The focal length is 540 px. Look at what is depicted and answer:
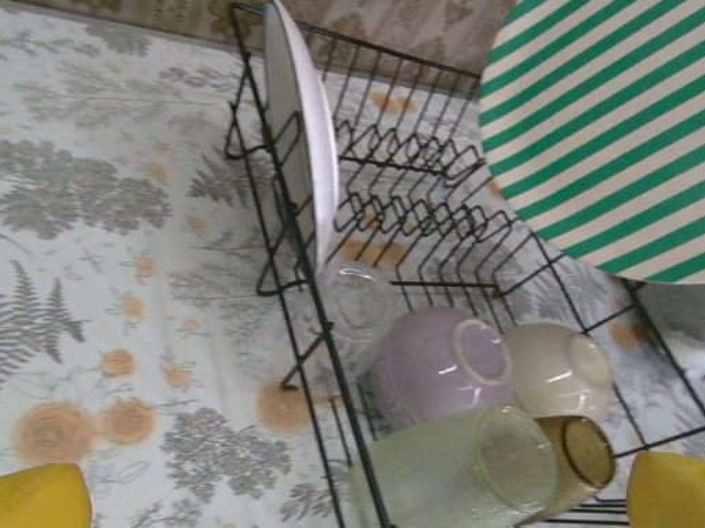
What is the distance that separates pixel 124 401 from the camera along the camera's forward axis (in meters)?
0.330

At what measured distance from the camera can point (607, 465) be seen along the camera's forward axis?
361 millimetres

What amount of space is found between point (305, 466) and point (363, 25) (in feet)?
1.765

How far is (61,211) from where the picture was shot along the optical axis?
15.02 inches

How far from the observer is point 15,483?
8.1cm

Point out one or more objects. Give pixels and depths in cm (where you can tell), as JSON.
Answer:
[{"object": "round lilac bowl", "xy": [436, 363], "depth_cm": 36.3}, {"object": "bumpy pale green tumbler", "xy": [464, 480], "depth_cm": 26.8}, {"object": "smooth white plate", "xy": [301, 122]}, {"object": "small amber cup", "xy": [577, 452], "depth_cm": 35.3}, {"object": "clear glass", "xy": [360, 301]}, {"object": "cream bowl", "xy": [560, 370], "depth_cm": 42.5}]

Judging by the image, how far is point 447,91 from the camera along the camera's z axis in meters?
0.823

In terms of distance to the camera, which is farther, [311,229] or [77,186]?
[77,186]

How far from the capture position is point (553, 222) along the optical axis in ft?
1.179

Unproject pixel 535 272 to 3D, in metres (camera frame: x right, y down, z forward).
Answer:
(0.199, 0.009, 0.587)

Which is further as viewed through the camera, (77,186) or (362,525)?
(77,186)

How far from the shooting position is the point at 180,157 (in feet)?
1.526

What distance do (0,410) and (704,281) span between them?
1.339 feet

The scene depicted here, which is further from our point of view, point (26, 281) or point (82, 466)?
point (26, 281)

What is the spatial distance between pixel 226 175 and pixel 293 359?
0.181 metres

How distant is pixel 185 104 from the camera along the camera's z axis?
1.664 ft

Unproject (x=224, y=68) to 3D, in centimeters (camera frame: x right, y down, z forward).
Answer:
(-13.4, -20.4, 56.5)

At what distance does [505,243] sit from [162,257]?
15.99 inches
